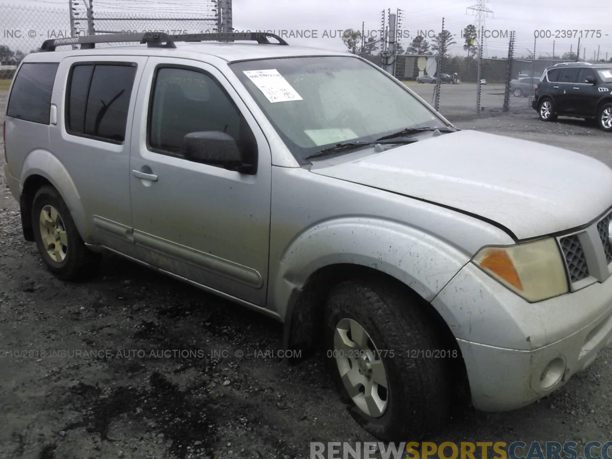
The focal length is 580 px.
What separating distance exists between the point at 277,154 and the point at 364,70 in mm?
1420

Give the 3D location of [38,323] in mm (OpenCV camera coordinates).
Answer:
(-1878, 661, 4111)

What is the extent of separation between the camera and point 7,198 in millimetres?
7563

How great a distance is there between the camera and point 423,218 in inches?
95.4

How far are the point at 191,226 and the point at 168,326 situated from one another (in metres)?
0.96

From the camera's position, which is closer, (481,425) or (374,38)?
(481,425)

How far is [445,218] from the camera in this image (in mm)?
2376

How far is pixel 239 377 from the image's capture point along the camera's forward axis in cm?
338

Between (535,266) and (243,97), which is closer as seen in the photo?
(535,266)

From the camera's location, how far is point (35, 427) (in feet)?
9.68

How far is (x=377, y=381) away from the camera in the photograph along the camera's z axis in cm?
271

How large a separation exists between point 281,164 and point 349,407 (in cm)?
128

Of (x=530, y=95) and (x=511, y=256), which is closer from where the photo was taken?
(x=511, y=256)

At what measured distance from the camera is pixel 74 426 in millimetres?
2960

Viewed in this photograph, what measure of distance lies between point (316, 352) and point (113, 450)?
1.27 m

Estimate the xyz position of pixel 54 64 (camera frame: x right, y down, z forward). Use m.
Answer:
(-1.97, -1.29, 4.57)

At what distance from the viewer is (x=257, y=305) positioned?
10.7ft

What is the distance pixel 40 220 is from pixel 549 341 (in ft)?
13.4

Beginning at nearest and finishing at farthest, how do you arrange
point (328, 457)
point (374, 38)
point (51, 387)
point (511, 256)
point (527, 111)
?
point (511, 256), point (328, 457), point (51, 387), point (374, 38), point (527, 111)

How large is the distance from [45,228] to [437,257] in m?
3.66

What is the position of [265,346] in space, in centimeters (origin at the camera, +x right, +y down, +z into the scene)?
(-26, 75, 372)

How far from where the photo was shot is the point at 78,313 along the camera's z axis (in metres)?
4.27

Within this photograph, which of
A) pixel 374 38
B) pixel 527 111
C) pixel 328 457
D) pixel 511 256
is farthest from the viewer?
pixel 527 111
